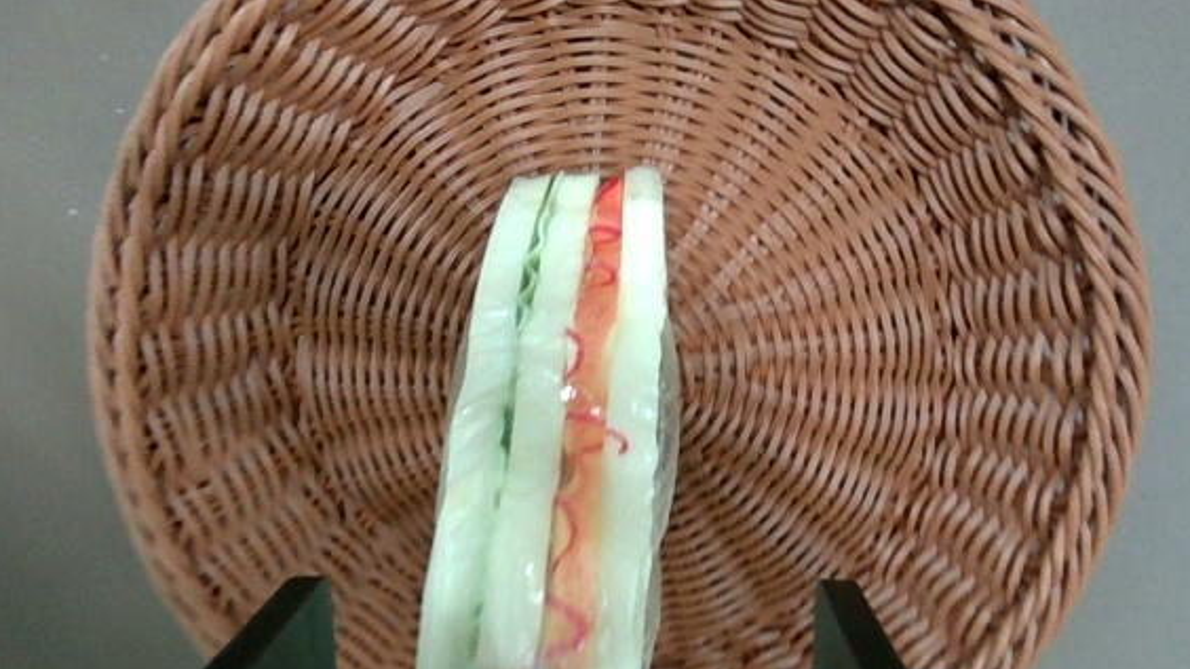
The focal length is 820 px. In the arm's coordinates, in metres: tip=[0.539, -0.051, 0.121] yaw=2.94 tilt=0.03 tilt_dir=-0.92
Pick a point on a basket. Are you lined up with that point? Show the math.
Basket: at (904, 256)
Going straight down, the gripper lands at: (584, 570)
Offset right in the image ≈ 0.094 m
Offset up in the image ≈ 0.060 m
Image right, in the arm's axes = (cos(yaw), sin(yaw)) = (cos(2.94), sin(2.94)) = (-0.980, 0.200)
Image up, in the arm's axes = (-sin(yaw), cos(yaw)) = (-0.200, -0.980)
Move = offset right * image right + offset up * image up = 0.094 * (-0.980, 0.200) + 0.060 * (-0.200, -0.980) = (-0.104, -0.040) m
New position = tip + move = (0.539, -0.051) + (-0.104, -0.040) = (0.435, -0.091) m
Distance to move = sqrt((-0.104)^2 + (-0.040)^2) = 0.111 m
Lined up (within 0.02 m)? 0.111 >= 0.02, so no
